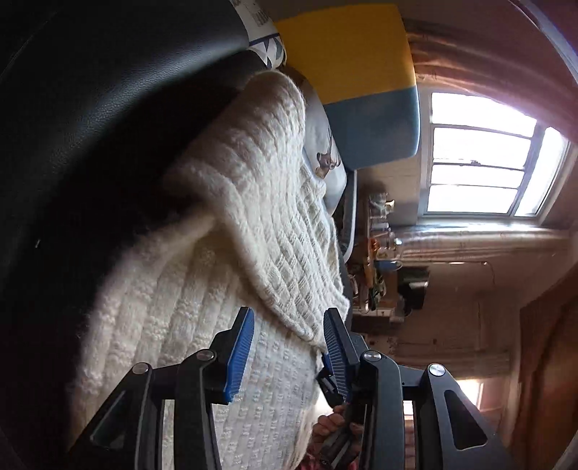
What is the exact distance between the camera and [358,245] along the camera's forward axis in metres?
1.257

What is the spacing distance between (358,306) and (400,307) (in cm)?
77.4

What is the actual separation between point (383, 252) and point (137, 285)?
5.525 ft

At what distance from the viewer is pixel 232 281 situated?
16.9cm

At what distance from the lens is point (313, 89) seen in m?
0.614

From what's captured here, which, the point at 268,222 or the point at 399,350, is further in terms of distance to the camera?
the point at 399,350

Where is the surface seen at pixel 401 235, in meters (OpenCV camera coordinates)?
(0.881, -0.135, 1.588)

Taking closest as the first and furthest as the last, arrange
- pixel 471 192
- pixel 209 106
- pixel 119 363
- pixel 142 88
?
pixel 119 363 < pixel 142 88 < pixel 209 106 < pixel 471 192

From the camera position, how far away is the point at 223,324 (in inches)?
6.12

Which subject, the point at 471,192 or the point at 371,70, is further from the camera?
the point at 471,192

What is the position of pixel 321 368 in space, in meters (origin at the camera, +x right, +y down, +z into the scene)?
(0.064, 0.227, 0.393)

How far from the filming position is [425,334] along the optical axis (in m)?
2.436

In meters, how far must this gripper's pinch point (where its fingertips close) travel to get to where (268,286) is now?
0.070

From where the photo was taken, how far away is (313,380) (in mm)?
355

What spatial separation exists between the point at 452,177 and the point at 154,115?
1.699 meters

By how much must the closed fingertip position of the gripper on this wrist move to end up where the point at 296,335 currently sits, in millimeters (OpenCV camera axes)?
(10, 80, 164)

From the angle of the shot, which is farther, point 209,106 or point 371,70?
point 371,70

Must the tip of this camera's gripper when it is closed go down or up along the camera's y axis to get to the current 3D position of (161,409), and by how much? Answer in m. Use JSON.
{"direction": "down", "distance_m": 0.023}

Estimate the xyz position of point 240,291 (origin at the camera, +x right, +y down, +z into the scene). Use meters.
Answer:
(-0.040, 0.032, 0.178)

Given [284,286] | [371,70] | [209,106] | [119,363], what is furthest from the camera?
[371,70]

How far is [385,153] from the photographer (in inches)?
34.55

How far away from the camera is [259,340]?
21.7 cm

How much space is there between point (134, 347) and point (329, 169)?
2.590ft

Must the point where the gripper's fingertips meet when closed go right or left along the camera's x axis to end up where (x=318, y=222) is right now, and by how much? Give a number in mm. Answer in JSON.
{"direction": "right", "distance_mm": 49}

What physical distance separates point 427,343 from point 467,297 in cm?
86.8

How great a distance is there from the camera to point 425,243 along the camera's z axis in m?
1.486

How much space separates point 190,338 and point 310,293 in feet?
0.624
